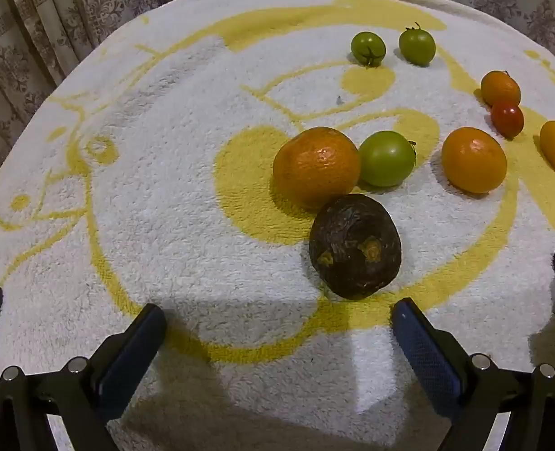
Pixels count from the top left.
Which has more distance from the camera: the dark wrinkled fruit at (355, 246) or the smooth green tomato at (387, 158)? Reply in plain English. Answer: the smooth green tomato
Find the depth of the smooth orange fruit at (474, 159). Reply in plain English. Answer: About 0.115 meters.
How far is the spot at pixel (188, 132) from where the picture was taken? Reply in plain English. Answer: The depth is 0.161 meters.
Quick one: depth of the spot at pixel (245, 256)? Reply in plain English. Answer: I'd estimate 0.122 meters.
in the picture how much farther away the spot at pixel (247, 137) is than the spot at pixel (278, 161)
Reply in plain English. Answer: The spot at pixel (247, 137) is farther by 0.035 meters.
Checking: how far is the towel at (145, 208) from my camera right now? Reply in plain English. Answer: Estimated at 0.137 meters.
